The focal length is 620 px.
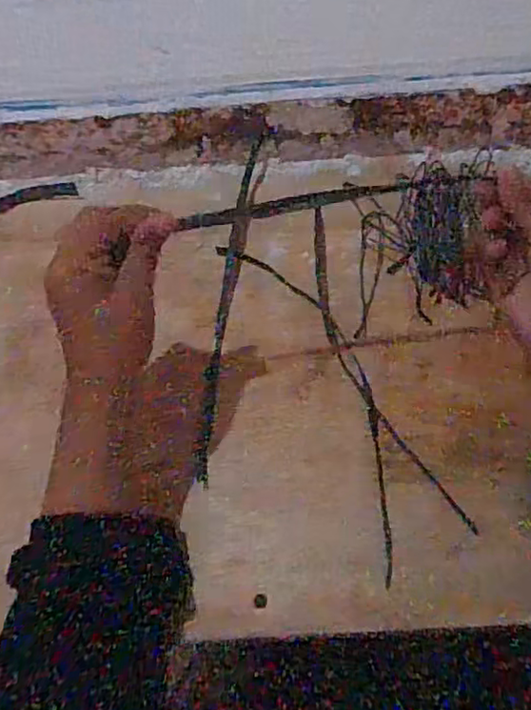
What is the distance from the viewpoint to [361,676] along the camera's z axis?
370mm

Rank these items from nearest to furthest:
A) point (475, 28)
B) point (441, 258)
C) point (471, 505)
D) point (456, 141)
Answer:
1. point (471, 505)
2. point (441, 258)
3. point (456, 141)
4. point (475, 28)

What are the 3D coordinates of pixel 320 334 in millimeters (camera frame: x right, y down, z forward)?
(42, -16, 459)

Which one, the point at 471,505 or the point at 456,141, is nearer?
the point at 471,505

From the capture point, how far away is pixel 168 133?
1.797 feet

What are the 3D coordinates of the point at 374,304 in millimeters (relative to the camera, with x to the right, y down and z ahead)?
(84, -39, 463)

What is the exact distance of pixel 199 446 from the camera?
0.426m

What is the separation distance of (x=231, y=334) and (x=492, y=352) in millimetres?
191

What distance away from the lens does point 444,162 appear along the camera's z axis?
0.514m

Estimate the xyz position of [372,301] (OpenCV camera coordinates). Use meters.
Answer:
(0.083, -0.041, 0.464)

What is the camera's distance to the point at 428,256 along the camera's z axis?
1.552 feet

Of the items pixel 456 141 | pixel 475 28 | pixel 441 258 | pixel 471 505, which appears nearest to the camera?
pixel 471 505

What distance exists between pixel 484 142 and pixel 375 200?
0.404 feet

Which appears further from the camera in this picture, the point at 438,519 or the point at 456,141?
the point at 456,141

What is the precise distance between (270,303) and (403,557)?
0.669 feet

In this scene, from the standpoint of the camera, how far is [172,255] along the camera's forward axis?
48.9 cm

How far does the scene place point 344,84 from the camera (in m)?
0.488

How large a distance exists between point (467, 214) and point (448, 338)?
115 mm

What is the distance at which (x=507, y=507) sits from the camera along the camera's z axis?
38.8cm

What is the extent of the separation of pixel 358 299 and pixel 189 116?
0.742 ft

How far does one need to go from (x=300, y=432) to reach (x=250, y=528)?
69 millimetres

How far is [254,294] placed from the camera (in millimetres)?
482
